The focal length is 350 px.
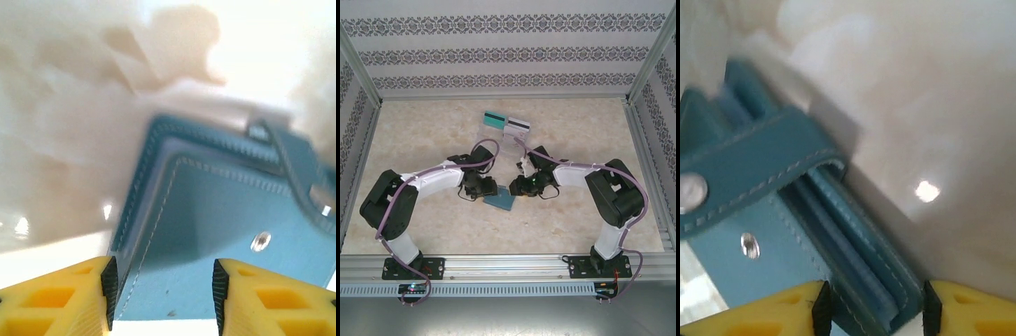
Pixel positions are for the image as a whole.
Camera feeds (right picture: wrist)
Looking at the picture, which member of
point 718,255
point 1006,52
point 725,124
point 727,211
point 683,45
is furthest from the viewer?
point 683,45

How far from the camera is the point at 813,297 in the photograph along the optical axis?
0.082 metres

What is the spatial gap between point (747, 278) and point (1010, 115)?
101 millimetres

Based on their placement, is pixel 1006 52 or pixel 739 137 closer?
pixel 1006 52

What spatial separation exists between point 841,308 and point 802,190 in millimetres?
35

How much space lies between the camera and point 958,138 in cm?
7.6

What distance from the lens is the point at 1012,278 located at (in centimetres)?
7.5

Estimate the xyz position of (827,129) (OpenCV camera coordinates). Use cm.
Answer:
(-0.6, -1.1, 10.6)

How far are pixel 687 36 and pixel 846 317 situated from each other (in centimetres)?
13.2

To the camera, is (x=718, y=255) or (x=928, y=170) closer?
(x=928, y=170)

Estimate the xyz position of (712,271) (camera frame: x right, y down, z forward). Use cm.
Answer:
(-5.3, 4.0, 14.3)

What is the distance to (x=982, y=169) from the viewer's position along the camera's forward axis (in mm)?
74

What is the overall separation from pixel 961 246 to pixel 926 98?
3.6 centimetres

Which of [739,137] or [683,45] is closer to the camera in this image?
[739,137]

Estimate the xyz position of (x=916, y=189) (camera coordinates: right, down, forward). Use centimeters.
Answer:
(1.7, 0.5, 8.7)

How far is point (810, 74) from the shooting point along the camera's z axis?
0.345 feet

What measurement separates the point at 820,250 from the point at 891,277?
0.80 inches

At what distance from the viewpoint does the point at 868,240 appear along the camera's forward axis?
0.094 meters

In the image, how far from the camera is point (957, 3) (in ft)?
0.228

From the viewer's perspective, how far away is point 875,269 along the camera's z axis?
3.72 inches

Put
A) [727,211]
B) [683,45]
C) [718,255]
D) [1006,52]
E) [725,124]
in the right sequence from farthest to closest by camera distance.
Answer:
[683,45], [718,255], [725,124], [727,211], [1006,52]

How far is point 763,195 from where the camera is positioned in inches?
3.59
